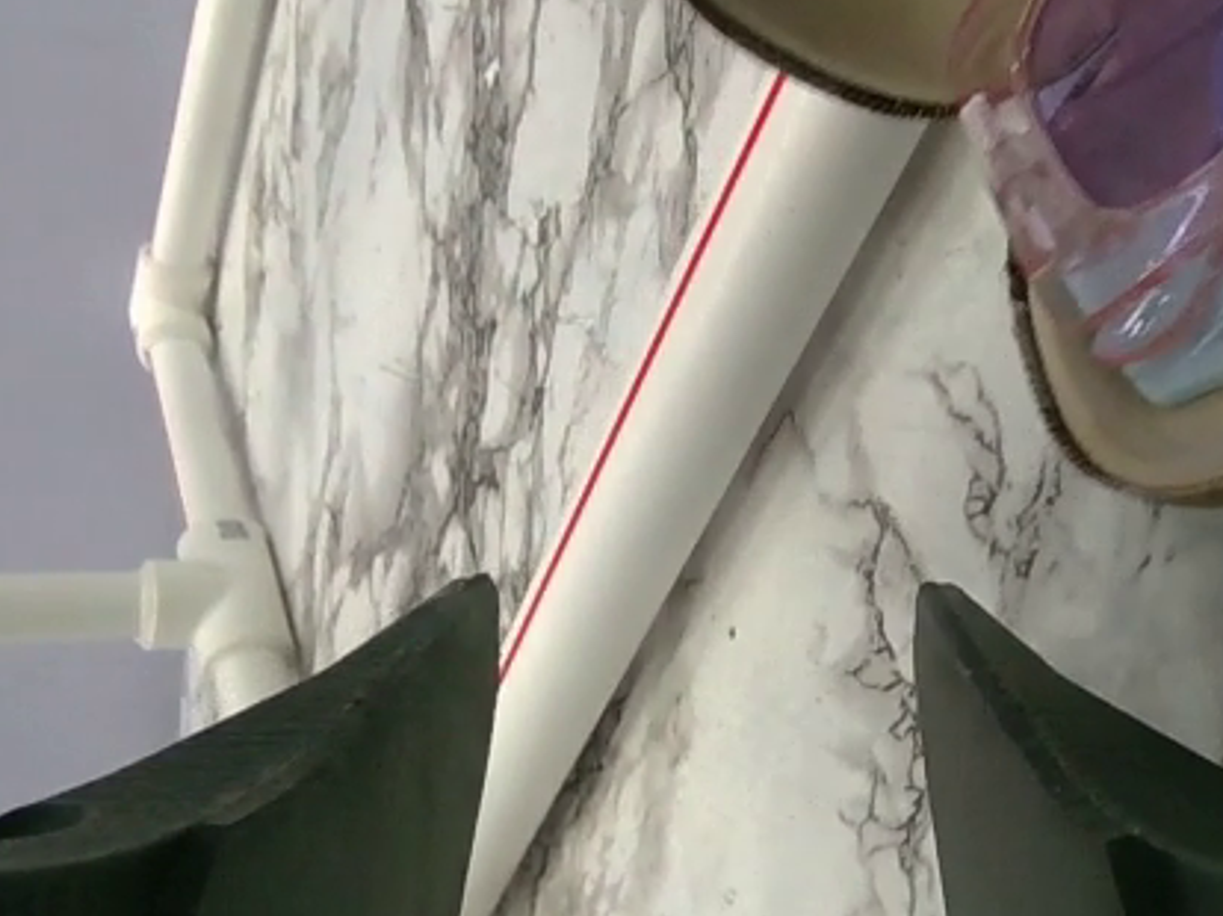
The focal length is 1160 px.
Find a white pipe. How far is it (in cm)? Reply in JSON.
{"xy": [763, 270], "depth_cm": 17.6}
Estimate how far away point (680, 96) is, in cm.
23.7
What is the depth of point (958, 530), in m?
0.18
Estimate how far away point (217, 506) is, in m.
0.47
